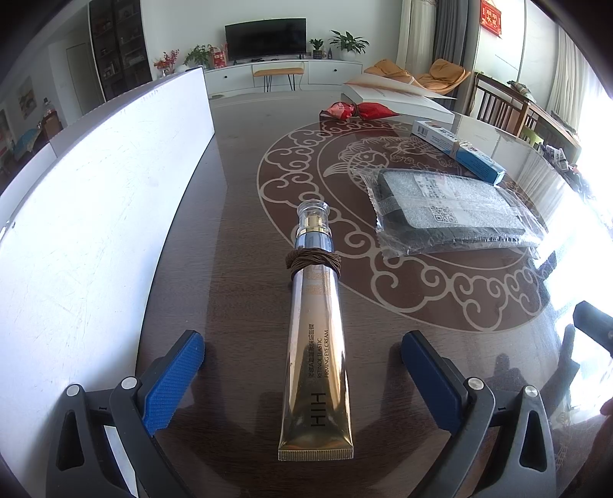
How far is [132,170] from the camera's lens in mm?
106

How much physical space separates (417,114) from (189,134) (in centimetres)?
38.8

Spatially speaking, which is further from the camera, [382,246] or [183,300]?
[382,246]

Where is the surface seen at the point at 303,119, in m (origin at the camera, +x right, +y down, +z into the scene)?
(0.005, -0.207, 0.289)

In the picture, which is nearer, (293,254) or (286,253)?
(293,254)

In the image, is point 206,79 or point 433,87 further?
point 206,79

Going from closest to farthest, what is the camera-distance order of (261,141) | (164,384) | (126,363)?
(164,384) < (126,363) < (261,141)

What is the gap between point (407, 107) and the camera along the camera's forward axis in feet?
1.064

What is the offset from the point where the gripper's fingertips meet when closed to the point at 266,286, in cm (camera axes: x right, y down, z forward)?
(-1.9, -2.3, 0.5)

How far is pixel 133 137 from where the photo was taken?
0.100m

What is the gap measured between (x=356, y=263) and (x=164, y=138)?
170mm

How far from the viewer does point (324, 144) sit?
0.780 feet

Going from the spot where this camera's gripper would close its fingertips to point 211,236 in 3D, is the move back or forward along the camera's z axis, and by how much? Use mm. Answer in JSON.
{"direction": "forward", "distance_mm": 29}

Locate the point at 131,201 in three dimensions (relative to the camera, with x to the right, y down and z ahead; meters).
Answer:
(-0.099, -0.038, 0.110)

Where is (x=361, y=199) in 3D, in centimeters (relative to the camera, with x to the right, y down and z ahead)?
(4.9, -5.3, 18.0)

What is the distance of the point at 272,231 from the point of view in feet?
0.524

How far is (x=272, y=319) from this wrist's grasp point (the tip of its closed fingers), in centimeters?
1.7

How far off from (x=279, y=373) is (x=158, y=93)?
202 millimetres

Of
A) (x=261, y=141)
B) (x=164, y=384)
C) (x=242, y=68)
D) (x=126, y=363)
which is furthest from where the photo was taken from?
(x=242, y=68)

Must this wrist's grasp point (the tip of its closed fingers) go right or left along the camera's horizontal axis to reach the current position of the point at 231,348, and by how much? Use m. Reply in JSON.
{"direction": "left", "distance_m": 0.035}

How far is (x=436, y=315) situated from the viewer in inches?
4.78

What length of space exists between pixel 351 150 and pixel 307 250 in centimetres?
17.0

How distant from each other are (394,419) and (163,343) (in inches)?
5.08

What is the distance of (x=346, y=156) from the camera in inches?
8.73

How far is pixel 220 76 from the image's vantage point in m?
1.882

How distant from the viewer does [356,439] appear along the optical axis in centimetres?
8.6

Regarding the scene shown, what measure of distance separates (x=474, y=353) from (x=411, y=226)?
0.308ft
